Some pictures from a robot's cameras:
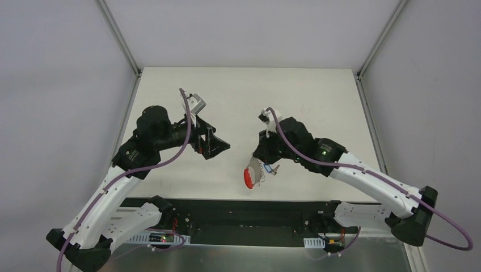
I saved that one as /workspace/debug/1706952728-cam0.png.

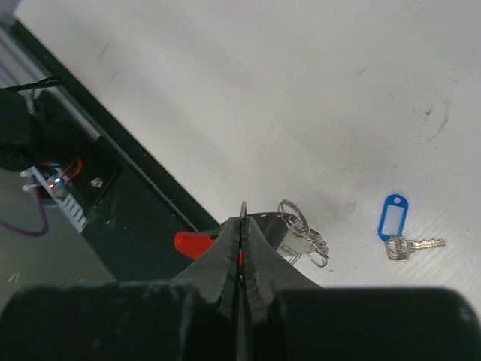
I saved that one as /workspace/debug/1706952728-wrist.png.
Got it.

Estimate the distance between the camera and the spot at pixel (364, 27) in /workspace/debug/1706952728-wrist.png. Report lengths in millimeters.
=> 334 millimetres.
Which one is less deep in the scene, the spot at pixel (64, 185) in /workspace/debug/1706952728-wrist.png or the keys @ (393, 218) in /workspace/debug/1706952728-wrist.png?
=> The keys @ (393, 218) in /workspace/debug/1706952728-wrist.png.
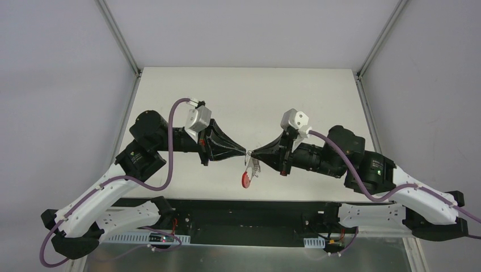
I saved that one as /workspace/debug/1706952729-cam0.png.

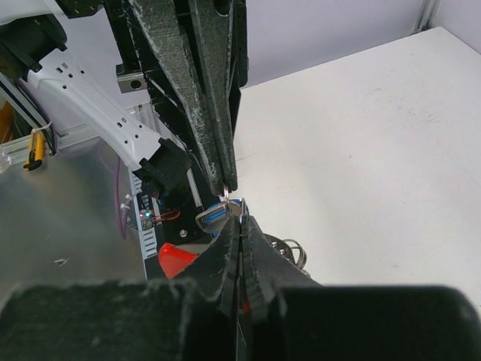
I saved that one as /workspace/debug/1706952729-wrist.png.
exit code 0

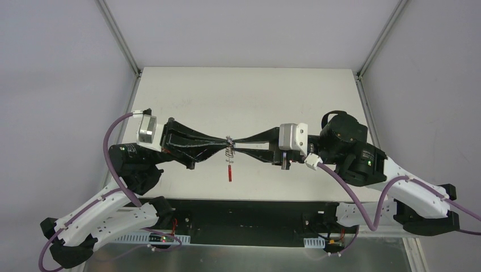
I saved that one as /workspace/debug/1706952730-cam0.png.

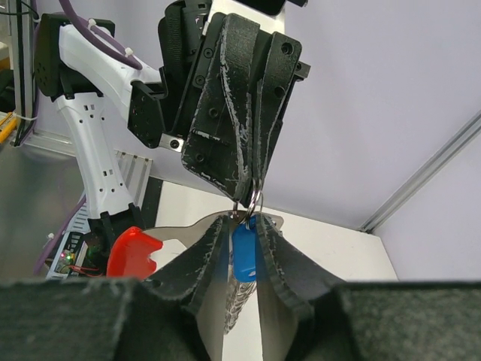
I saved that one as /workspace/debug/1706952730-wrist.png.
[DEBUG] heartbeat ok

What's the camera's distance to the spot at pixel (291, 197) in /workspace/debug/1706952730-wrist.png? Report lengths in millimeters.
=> 948 millimetres.
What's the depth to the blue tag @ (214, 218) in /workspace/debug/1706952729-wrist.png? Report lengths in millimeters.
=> 162 millimetres.
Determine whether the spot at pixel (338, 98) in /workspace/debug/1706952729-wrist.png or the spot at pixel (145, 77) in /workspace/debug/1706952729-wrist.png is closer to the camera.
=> The spot at pixel (145, 77) in /workspace/debug/1706952729-wrist.png.
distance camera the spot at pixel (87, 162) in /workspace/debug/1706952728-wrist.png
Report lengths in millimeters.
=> 458 millimetres.
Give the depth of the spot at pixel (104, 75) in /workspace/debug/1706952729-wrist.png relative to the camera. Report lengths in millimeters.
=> 721 millimetres.
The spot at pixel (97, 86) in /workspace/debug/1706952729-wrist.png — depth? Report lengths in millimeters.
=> 478 millimetres.
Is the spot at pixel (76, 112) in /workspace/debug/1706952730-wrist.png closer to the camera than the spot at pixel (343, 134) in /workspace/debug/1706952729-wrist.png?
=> Yes.
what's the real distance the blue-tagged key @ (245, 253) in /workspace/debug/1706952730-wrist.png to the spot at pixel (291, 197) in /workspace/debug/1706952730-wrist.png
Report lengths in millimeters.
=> 813 millimetres.
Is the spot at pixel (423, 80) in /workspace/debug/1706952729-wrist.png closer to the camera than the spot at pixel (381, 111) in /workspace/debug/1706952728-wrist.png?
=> No.
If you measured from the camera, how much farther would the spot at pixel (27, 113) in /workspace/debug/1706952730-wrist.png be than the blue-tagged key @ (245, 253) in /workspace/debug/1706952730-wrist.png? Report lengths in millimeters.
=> 578 millimetres.
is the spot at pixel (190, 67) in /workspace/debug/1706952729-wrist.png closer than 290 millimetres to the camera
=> Yes.
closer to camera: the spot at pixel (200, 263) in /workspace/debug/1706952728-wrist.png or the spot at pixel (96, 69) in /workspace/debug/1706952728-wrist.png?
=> The spot at pixel (200, 263) in /workspace/debug/1706952728-wrist.png.
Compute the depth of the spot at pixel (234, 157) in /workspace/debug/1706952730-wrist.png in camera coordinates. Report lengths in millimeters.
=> 209 millimetres.
